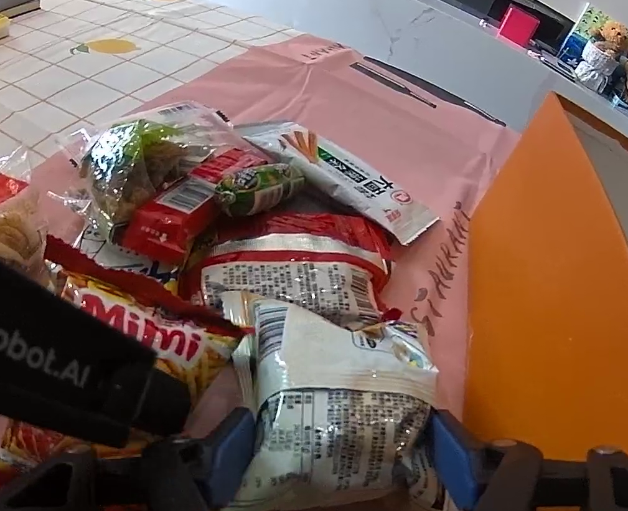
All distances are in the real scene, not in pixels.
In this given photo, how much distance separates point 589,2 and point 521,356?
1.815 m

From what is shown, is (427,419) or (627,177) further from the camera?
(627,177)

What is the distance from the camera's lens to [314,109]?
378 mm

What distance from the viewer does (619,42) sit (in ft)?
4.319

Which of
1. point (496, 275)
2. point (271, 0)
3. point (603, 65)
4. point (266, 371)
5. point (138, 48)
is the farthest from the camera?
point (271, 0)

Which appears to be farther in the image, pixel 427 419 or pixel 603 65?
pixel 603 65

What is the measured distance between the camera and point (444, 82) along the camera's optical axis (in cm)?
156.4

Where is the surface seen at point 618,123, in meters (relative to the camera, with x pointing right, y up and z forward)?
(1.074, 0.512, 1.374)

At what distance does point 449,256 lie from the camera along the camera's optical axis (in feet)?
0.953

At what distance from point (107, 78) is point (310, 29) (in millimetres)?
1466

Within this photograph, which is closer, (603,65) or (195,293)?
(195,293)

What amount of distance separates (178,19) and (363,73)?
8.55 inches

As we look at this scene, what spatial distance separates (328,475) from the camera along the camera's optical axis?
0.118 metres

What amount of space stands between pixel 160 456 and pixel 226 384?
0.255ft

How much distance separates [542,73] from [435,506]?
165.6 cm

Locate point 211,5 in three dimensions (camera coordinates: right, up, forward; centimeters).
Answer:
(-13.4, 32.1, 52.7)

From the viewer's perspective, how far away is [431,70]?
1555mm

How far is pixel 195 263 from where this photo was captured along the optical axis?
0.210 meters

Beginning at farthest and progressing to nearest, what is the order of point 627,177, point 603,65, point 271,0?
point 271,0, point 603,65, point 627,177

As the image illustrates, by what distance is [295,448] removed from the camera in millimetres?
117

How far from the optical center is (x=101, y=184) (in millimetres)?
193

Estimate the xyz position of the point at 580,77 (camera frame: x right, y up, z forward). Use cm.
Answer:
(95.9, 68.8, 143.3)

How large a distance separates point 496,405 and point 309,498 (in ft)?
0.324
